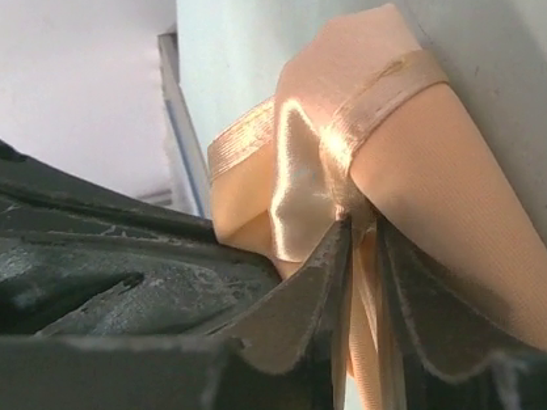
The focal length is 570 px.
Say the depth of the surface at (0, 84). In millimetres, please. 571 mm.
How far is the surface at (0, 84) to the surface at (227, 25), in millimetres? 361 mm.
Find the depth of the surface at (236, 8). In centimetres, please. 26.6 cm.
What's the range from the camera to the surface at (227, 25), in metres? 0.293 m.
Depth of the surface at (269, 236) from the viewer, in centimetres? 15.4 cm.
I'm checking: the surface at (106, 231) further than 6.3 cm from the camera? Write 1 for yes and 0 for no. 1
